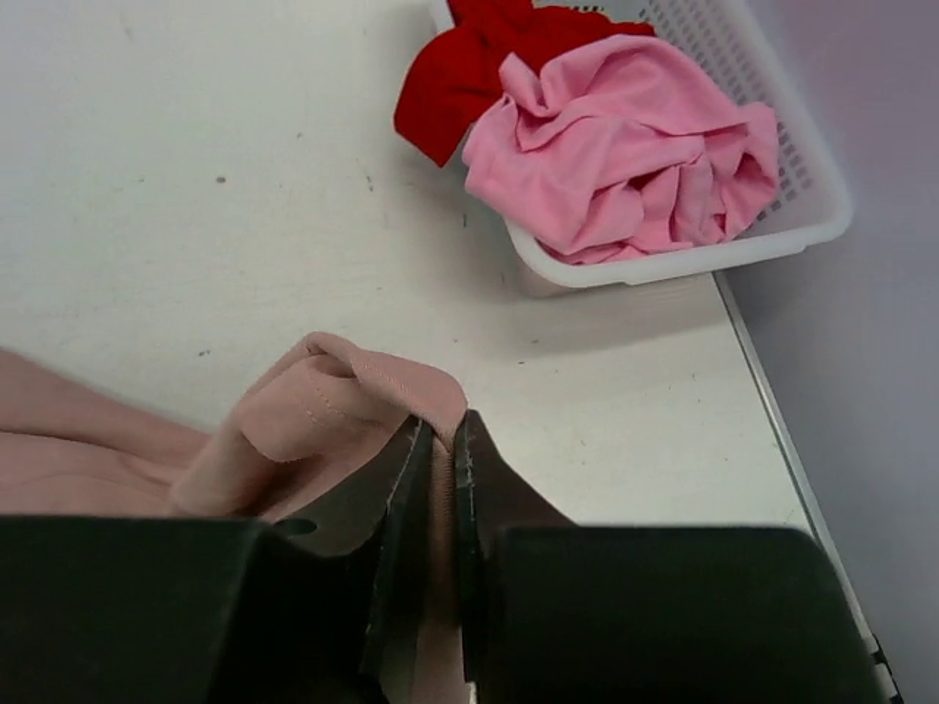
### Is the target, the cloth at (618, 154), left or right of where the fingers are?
right

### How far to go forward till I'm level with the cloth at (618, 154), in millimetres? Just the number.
253

